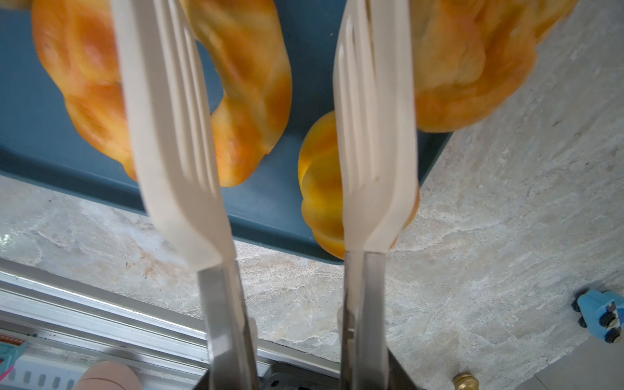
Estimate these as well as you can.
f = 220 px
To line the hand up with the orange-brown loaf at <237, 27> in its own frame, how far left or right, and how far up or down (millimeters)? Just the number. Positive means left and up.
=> (24, 110)
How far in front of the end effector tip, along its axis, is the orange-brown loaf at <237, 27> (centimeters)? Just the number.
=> 5.0
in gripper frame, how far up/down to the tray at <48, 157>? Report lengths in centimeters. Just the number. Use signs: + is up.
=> 5.6
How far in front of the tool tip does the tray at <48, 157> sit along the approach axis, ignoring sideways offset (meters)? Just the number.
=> 0.068
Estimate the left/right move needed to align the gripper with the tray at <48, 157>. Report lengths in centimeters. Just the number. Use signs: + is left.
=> 14.6
